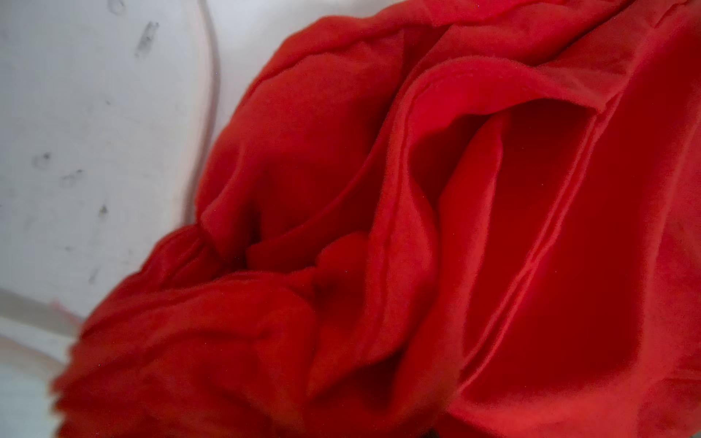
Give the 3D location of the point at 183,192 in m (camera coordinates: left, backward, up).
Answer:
(0.055, -0.082, 0.007)

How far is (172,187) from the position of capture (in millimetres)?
81

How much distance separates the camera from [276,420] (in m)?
0.06

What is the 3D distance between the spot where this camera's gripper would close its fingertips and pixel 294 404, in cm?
4.2

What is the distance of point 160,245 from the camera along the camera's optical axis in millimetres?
78

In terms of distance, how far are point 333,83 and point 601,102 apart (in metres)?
0.08

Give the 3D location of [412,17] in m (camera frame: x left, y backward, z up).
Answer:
(-0.022, -0.085, 0.064)

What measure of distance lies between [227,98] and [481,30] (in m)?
0.09

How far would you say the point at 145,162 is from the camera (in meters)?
0.08

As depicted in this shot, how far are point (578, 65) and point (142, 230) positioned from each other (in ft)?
0.51

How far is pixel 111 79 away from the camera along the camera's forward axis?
0.243ft

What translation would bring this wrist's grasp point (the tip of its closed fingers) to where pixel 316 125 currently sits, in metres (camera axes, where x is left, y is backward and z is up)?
(0.010, 0.013, 0.078)

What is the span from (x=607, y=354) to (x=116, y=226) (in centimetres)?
16.2

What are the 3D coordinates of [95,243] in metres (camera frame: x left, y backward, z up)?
(0.077, -0.075, -0.008)

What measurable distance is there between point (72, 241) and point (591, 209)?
16.5cm

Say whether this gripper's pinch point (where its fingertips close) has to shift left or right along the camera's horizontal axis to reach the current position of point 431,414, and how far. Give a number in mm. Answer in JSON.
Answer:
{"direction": "right", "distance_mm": 20}

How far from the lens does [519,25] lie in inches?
3.49

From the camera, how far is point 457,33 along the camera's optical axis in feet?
0.27

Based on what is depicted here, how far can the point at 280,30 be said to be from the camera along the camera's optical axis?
3.50 inches

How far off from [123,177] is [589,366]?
160 mm

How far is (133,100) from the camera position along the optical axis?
76mm
